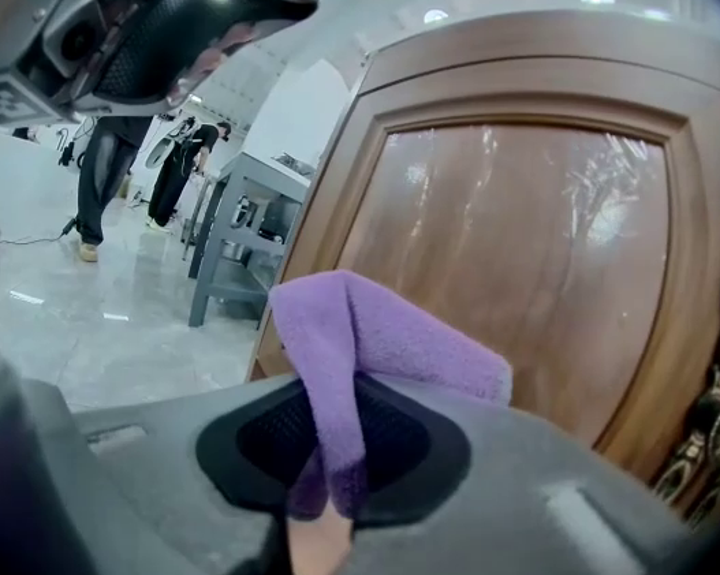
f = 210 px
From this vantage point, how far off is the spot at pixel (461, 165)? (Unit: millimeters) ~99 millimeters
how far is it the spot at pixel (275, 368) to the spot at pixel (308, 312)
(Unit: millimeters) ~116 millimeters
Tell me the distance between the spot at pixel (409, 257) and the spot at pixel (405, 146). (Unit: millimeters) ~82 millimeters
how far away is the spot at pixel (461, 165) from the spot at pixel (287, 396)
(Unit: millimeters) ~141 millimeters
